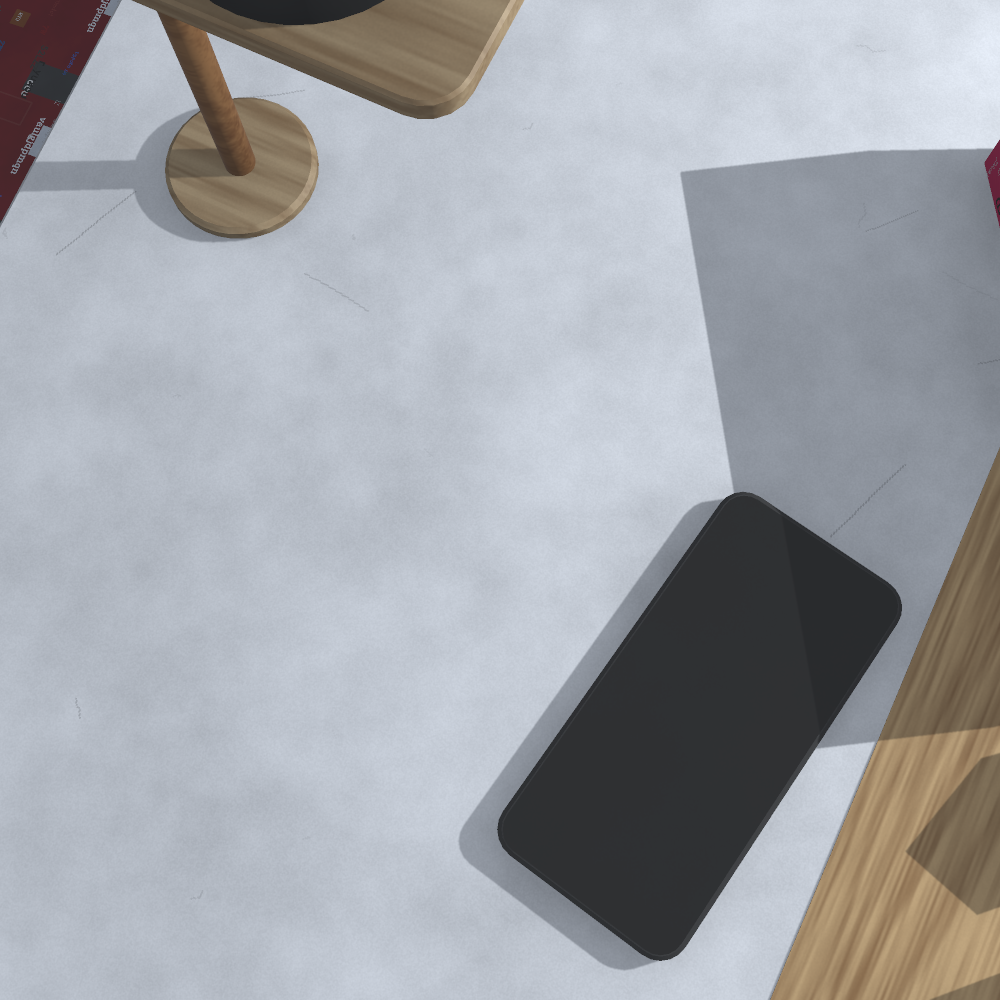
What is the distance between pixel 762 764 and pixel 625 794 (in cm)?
5.0

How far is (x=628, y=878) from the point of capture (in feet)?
1.47

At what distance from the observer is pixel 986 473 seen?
49.1 cm

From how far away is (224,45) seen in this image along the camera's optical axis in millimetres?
546

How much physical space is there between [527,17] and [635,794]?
323 millimetres

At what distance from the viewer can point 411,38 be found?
0.32m

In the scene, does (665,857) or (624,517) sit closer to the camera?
(665,857)

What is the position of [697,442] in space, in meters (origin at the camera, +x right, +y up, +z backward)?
(0.076, 0.022, -0.496)

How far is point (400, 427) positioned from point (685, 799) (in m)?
0.17

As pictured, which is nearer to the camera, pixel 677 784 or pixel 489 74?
pixel 677 784

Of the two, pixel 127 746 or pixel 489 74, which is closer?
pixel 127 746

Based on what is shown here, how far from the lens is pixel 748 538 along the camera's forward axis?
47.7 centimetres

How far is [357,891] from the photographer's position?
1.493ft

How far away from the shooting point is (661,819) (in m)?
0.45

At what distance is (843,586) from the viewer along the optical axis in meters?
0.47

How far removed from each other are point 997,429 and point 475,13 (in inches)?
10.90

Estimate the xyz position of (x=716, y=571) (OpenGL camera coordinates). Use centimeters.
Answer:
(7.9, -2.6, -47.4)
